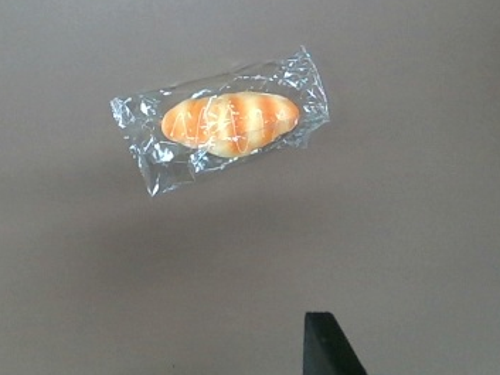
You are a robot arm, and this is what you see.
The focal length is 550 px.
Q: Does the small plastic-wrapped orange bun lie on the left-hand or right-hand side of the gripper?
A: right
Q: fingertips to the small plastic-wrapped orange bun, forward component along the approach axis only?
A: around 353 millimeters
